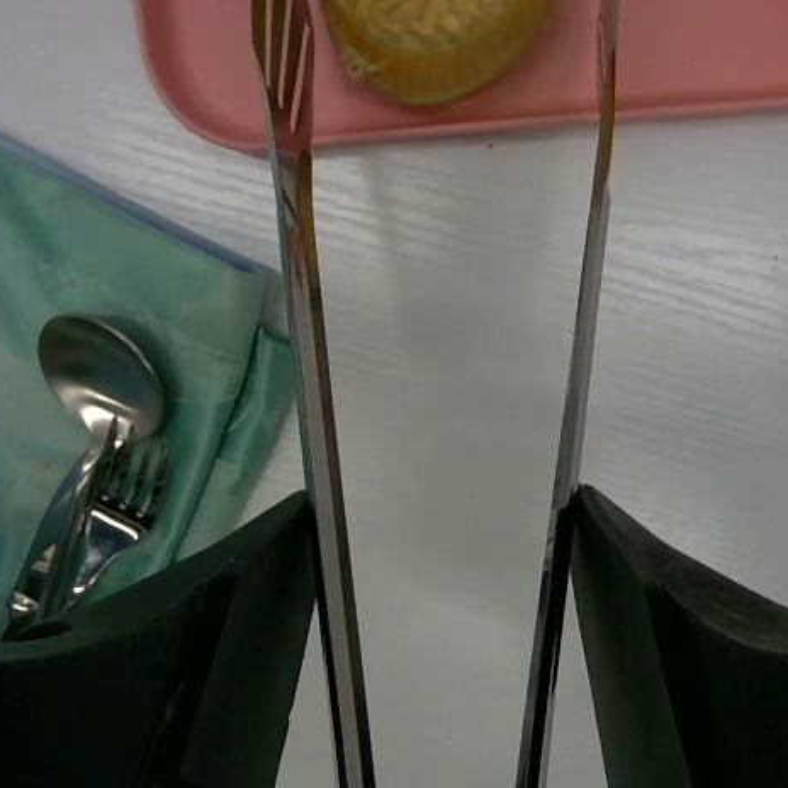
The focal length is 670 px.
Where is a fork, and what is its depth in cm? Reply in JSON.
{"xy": [111, 512], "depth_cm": 24.7}
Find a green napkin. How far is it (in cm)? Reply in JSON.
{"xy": [60, 306], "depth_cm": 23.3}
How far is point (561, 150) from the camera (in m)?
0.222
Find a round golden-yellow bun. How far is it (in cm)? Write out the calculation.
Position in the image: (433, 41)
Endpoints: (338, 54), (522, 54)
Apparent span = 522 − 338 = 184 px
Real span ≈ 5.3 cm
Depth = focal length × real span ÷ apparent span = 670 × 5.3 ÷ 184 = 19.3 cm
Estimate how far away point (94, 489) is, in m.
0.246
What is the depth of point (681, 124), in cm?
22.0
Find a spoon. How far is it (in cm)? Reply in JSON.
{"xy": [101, 382], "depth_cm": 22.6}
